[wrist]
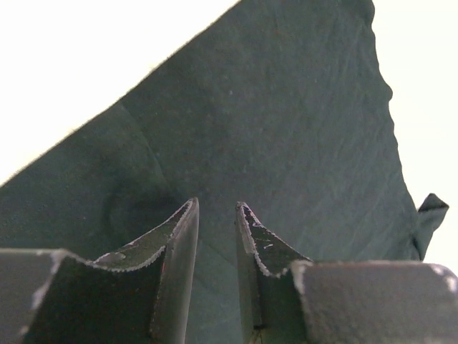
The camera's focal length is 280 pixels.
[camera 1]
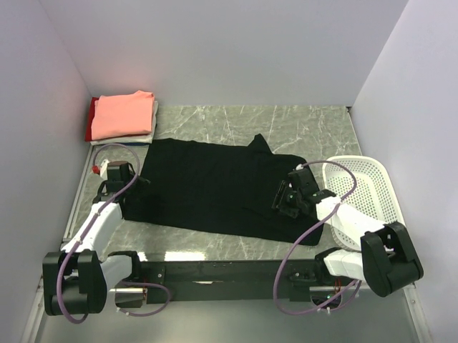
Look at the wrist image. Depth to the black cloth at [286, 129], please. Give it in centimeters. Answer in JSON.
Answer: {"value_cm": 25.6}
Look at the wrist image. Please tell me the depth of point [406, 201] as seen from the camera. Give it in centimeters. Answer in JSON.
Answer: {"value_cm": 43.6}
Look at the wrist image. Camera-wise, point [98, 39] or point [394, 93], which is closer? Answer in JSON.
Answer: {"value": "point [98, 39]"}
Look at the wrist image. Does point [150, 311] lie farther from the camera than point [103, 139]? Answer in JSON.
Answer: {"value": false}
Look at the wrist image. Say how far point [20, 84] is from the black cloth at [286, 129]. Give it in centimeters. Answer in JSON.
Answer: {"value_cm": 19.7}
